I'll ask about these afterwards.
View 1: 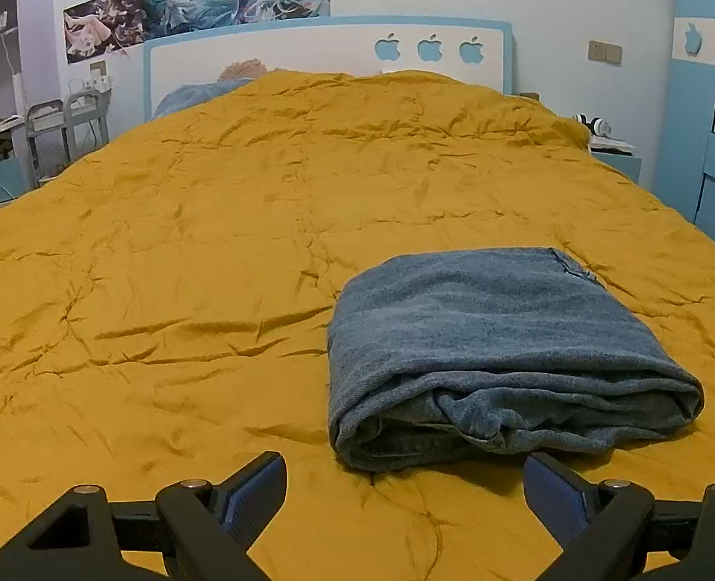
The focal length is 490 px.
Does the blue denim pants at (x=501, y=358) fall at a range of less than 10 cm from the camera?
nope
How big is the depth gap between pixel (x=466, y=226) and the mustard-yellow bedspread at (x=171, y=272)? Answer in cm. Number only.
10.7
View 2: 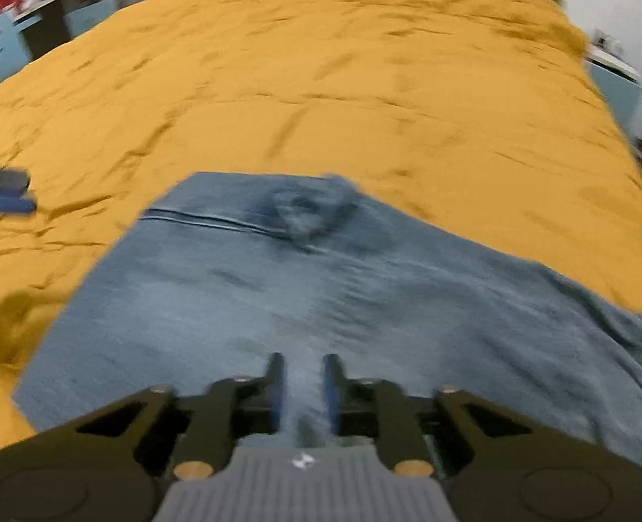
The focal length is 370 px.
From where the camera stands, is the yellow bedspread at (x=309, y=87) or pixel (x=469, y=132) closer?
pixel (x=469, y=132)
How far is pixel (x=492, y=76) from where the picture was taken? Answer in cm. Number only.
56.7
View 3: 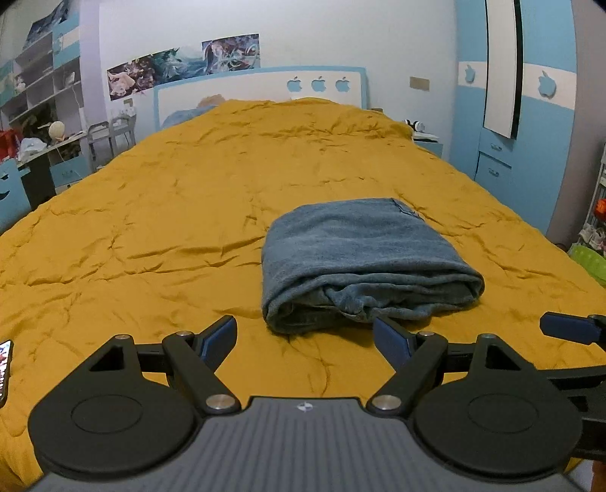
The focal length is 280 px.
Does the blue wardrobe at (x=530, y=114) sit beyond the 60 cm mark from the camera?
yep
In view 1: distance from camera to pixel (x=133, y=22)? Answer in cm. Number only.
185.4
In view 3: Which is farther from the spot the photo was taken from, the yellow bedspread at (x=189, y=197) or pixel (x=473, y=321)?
yellow bedspread at (x=189, y=197)
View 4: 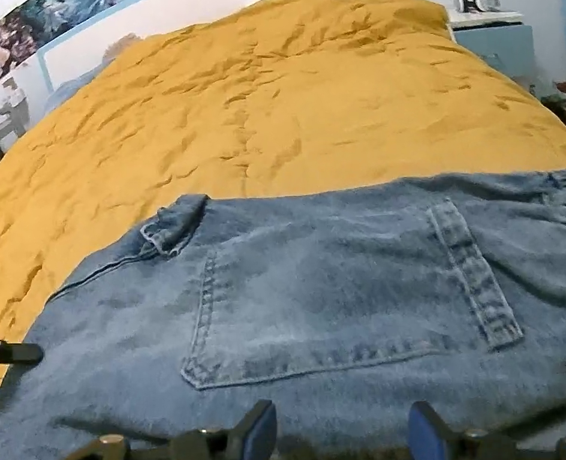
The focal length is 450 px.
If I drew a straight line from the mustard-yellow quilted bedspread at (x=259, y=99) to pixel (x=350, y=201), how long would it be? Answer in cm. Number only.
58.2
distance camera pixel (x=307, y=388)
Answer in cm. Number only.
20.1
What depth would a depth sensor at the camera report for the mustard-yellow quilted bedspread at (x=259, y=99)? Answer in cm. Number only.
86.4
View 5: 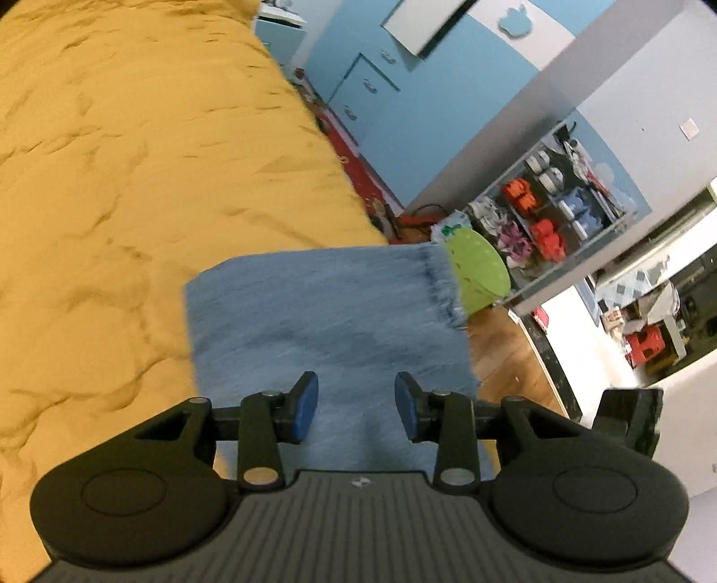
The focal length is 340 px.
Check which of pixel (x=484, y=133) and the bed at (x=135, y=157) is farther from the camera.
pixel (x=484, y=133)
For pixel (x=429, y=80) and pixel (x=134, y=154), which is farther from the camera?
pixel (x=429, y=80)
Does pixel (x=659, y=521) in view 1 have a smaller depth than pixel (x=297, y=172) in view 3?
yep
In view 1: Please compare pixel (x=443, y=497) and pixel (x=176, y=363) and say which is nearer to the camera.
pixel (x=443, y=497)
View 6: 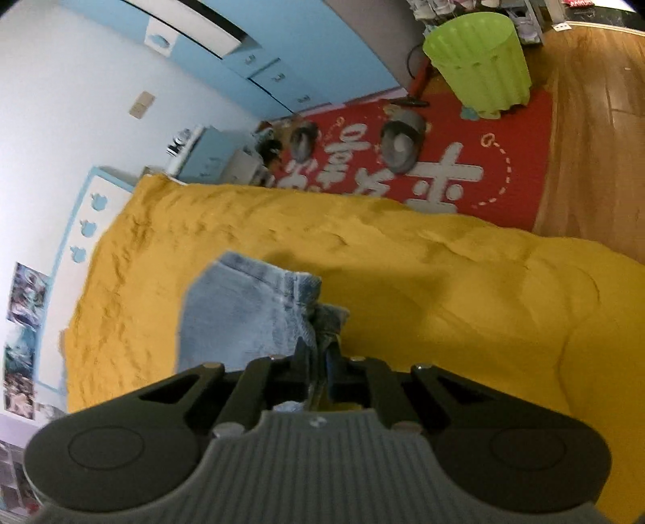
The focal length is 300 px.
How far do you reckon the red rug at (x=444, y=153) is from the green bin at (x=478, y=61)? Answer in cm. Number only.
34.9
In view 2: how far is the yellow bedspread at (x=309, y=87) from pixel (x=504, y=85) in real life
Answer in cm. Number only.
33.9
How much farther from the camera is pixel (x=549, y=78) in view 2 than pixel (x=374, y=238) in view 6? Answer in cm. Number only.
31.3
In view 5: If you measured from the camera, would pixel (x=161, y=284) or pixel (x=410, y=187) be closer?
pixel (x=161, y=284)
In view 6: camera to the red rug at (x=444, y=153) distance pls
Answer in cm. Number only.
87.8
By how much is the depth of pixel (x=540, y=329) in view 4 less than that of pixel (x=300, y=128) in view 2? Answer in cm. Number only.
26.7
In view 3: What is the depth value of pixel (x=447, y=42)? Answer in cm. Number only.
160.1
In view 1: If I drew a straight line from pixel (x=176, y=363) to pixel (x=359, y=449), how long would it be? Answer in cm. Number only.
23.5
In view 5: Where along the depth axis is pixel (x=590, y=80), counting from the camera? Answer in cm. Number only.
100.6
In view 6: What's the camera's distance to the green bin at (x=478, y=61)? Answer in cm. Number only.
57.8
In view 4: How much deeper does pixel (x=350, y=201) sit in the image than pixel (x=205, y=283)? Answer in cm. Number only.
4.5
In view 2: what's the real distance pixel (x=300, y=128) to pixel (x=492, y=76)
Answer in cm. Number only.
39.0
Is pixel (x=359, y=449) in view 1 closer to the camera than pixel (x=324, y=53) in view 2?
yep
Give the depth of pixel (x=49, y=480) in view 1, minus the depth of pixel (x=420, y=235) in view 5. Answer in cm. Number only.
-127.8
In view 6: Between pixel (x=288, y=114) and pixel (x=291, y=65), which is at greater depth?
pixel (x=288, y=114)
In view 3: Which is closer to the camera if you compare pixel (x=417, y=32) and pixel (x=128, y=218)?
pixel (x=128, y=218)
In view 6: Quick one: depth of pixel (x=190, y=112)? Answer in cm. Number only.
163.5
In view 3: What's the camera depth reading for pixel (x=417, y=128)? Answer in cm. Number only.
179.8
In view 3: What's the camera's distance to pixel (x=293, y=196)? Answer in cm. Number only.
68.4
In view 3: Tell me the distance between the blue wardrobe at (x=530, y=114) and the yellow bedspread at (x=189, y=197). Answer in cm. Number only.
180.3
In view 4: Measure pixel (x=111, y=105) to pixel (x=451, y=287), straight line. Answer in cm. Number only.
136.6
